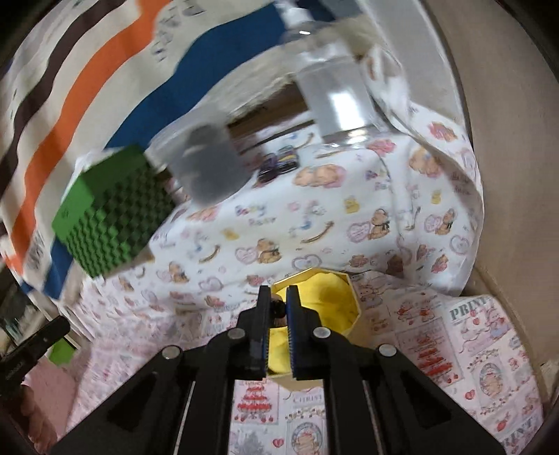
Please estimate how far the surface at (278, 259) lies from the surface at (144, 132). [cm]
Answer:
27.4 cm
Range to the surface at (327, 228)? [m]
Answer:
0.212 m
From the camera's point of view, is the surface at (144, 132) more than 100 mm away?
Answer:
yes
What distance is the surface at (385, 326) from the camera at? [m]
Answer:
0.183 m
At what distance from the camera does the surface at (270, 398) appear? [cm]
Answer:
16.4 cm
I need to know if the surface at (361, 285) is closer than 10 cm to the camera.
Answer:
no
